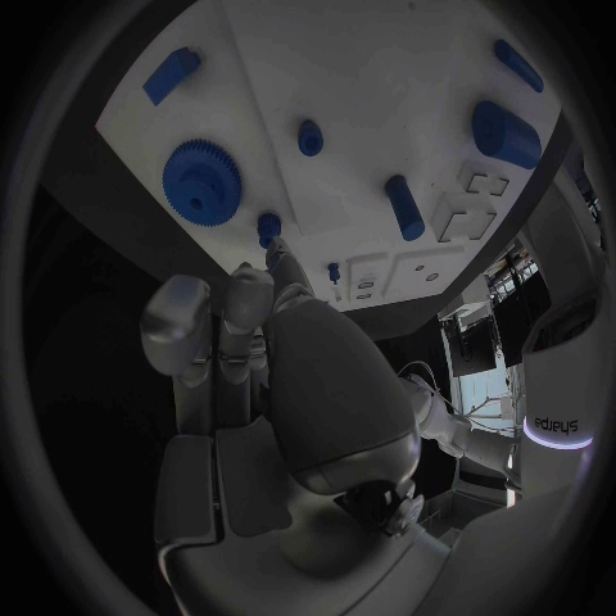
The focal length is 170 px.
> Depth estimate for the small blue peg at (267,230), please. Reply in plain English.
The small blue peg at (267,230) is at a depth of 138 mm.
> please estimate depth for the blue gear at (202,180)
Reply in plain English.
From the viewpoint of this photo, the blue gear at (202,180) is 90 mm away.
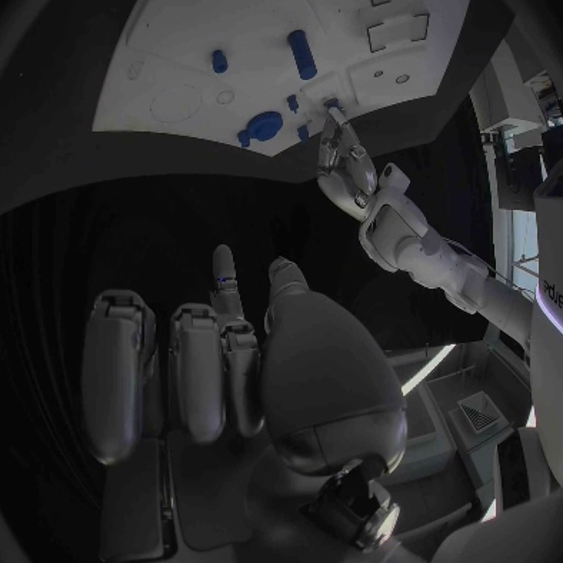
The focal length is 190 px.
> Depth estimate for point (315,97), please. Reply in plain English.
Point (315,97) is at a depth of 239 mm.
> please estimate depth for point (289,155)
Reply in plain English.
From the viewpoint of this photo, point (289,155) is 478 mm away.
